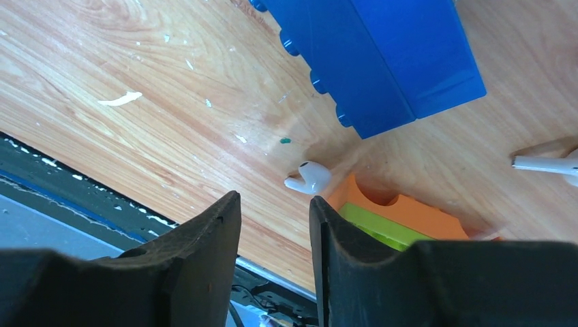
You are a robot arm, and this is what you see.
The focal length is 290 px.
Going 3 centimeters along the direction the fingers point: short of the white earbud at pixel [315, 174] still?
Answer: no
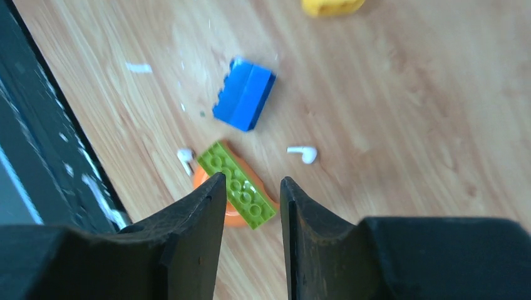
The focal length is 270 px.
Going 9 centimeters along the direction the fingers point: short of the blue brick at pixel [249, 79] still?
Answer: yes
